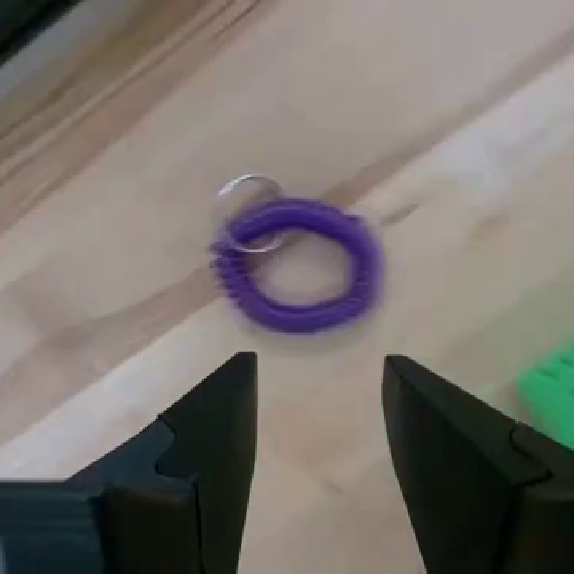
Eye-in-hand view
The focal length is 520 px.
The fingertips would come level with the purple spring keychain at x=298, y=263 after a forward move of 6.5 cm.
